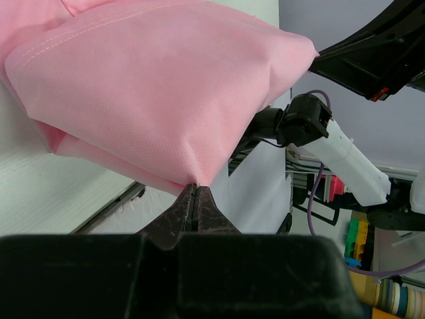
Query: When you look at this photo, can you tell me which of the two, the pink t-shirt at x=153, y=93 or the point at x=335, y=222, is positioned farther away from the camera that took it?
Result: the point at x=335, y=222
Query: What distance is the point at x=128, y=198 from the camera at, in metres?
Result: roughly 0.293 m
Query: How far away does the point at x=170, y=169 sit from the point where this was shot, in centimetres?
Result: roughly 14.6 cm
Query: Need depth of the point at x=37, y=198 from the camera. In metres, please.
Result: roughly 0.211 m
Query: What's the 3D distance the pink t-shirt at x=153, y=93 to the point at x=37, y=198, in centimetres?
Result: roughly 13.6 cm
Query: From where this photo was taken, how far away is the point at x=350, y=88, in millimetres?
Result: roughly 305 mm
